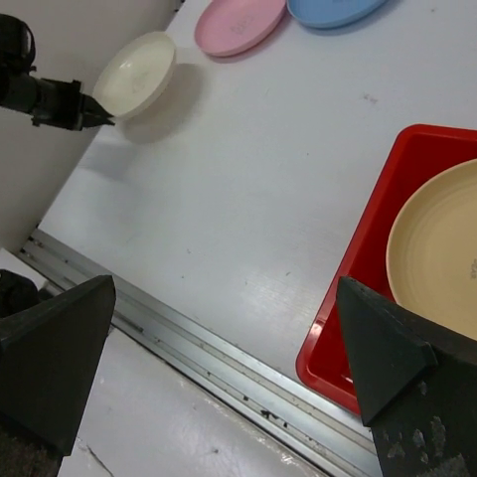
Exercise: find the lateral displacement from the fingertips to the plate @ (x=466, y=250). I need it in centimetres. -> 22.3 cm to the right
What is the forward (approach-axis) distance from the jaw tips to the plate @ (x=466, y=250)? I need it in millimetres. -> 148 mm
